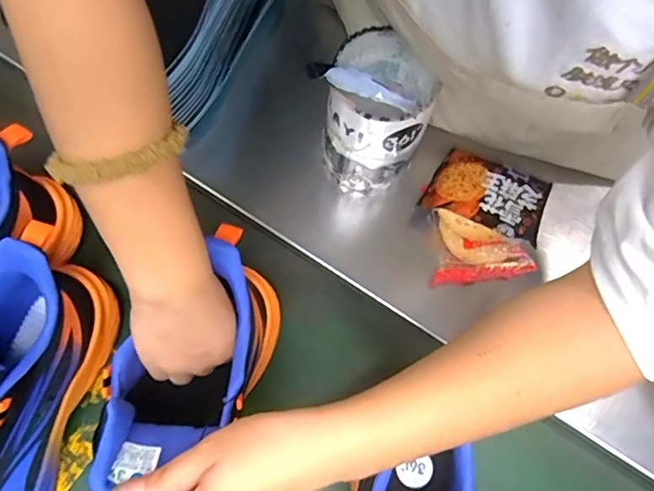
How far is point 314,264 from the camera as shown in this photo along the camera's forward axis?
48.0cm

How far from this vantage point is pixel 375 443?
27.6 centimetres

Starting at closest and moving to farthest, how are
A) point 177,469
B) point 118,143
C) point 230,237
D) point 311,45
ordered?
point 118,143 < point 177,469 < point 230,237 < point 311,45

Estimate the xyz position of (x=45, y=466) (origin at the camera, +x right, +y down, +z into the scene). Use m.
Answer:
(-0.210, 0.165, 0.396)

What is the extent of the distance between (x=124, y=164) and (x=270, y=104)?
0.342 m

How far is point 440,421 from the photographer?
0.275 meters

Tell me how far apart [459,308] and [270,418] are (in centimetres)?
37.0

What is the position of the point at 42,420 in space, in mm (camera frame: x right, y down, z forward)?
(-204, 125, 382)

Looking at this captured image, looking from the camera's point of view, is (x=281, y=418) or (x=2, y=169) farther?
(x=2, y=169)

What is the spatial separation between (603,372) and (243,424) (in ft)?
0.623

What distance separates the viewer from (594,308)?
0.270 m

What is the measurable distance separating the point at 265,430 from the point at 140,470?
0.082 meters

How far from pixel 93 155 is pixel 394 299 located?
434 millimetres

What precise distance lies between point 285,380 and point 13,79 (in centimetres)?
42.3

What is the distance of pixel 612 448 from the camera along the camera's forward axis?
1.426ft

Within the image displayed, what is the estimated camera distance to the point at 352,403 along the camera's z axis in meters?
0.289

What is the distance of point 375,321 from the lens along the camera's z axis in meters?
0.469

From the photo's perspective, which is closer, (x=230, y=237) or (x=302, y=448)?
(x=302, y=448)

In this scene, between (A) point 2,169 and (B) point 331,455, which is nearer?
(B) point 331,455

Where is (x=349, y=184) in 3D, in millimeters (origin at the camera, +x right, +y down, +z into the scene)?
(20, -55, 480)

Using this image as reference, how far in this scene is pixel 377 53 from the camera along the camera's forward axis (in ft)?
1.411

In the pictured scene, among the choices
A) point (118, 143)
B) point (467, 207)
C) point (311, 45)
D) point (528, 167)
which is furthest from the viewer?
point (311, 45)

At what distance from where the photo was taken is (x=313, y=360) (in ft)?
1.507
